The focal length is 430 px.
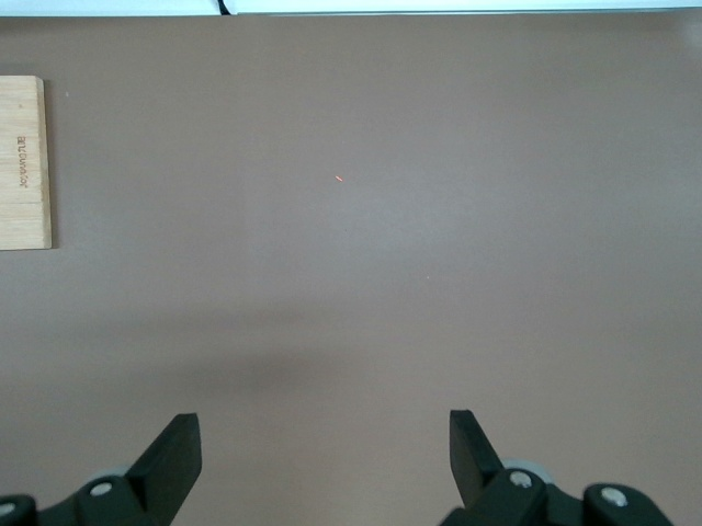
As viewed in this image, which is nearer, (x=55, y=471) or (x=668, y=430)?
(x=55, y=471)

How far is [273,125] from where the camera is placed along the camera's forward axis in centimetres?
61.2

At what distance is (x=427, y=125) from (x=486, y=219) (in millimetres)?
165

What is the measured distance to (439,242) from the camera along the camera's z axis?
0.63m

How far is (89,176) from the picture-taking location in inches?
23.58

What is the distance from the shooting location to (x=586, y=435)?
25.36 inches

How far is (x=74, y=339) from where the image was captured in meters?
0.60

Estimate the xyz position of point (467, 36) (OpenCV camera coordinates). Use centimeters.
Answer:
(16.9, -33.9, 62.5)

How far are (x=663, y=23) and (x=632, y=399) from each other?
575 millimetres

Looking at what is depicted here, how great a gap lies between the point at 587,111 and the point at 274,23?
48.3 cm

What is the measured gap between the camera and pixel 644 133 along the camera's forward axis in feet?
2.10

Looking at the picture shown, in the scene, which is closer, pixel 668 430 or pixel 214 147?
pixel 214 147

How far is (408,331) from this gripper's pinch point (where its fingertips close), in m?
0.47

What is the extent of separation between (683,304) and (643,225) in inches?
5.46

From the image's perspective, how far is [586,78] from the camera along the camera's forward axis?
0.64 metres

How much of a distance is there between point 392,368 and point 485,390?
0.14m

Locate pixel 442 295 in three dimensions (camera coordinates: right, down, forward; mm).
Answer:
(131, 45, 629)

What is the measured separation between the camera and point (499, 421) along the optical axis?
637 mm

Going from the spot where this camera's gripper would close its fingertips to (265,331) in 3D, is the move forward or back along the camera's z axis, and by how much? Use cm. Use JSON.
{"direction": "forward", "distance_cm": 45.3}

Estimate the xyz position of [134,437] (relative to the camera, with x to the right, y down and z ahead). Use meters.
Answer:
(-0.318, 0.251, 0.609)

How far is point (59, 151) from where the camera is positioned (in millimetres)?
596

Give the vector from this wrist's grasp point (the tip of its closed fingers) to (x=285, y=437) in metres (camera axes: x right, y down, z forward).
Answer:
(-0.089, 0.194, 0.457)

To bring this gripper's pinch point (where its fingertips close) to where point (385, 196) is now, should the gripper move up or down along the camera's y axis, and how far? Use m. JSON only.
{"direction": "up", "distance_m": 0.159}

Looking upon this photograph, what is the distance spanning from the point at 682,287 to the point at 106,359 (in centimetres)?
86.9
